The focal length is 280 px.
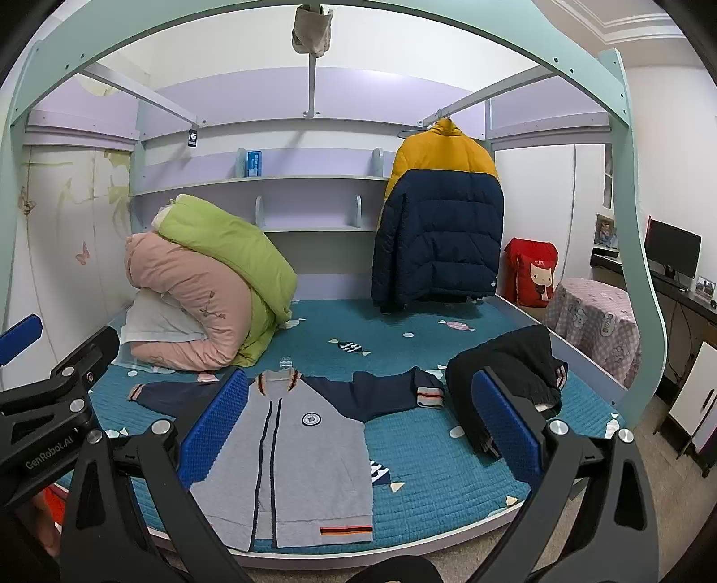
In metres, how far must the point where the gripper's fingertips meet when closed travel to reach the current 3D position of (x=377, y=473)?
0.529

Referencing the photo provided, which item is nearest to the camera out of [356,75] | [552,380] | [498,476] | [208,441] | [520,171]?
[208,441]

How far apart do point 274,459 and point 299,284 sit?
0.975 metres

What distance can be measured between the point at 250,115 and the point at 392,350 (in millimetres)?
1224

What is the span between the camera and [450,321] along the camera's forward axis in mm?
1238

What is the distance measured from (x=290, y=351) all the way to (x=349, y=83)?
1241 millimetres

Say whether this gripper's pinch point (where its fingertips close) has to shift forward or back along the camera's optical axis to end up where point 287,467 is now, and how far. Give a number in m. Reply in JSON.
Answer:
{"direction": "forward", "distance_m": 0.378}

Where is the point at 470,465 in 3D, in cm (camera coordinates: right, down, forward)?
(25.8, 40.1, 51.3)

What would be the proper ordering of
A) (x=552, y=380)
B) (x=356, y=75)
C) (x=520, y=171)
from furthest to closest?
(x=520, y=171) > (x=356, y=75) > (x=552, y=380)

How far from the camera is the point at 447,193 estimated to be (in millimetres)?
1019

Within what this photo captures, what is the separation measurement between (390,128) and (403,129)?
0.238 ft

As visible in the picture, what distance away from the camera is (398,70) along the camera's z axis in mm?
1062

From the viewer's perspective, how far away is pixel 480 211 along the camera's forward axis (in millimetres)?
1036

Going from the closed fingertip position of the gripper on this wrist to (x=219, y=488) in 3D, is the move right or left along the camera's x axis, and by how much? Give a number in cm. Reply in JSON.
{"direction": "left", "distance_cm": 29.1}

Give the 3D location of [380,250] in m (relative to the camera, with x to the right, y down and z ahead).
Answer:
(0.085, -0.165, 1.079)

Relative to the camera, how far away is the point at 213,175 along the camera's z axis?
3.646 ft

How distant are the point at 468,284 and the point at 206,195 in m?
1.266

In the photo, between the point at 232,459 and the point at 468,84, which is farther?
the point at 468,84

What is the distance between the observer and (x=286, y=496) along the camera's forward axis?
1.413ft

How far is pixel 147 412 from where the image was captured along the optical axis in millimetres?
564

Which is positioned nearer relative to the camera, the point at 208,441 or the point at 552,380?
the point at 208,441

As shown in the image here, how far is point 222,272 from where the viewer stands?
2.639ft

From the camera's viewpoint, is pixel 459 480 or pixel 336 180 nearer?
pixel 459 480

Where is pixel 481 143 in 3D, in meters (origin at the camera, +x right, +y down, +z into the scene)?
(0.673, -0.818, 1.257)

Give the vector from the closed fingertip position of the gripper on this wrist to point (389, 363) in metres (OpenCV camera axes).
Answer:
(0.104, 0.206, 0.802)

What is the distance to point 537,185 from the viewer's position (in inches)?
56.84

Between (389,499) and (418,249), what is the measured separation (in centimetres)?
87.7
